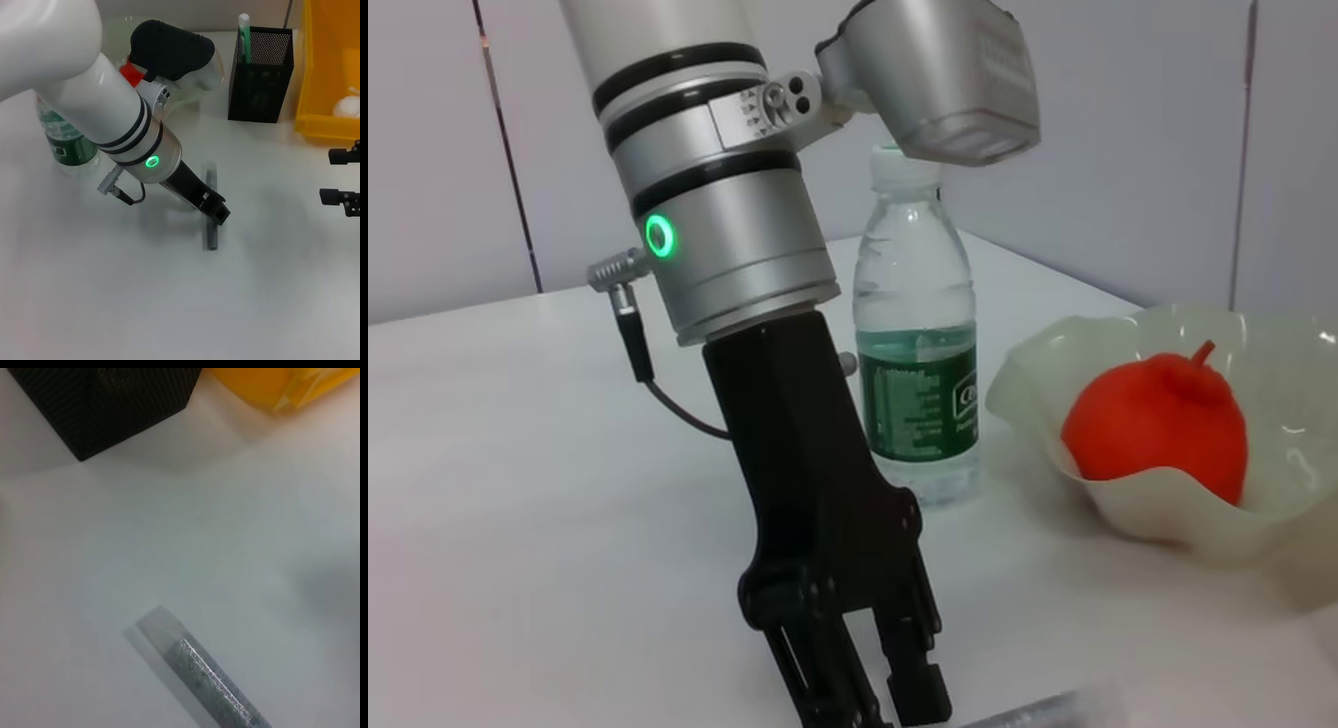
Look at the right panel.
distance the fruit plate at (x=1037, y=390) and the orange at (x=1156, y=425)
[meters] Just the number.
0.087
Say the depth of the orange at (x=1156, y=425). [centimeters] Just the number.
42.5
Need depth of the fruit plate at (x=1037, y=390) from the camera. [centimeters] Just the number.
50.1
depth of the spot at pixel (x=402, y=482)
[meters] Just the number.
0.550
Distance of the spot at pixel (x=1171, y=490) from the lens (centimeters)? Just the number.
38.0
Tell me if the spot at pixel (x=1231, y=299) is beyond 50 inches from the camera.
no
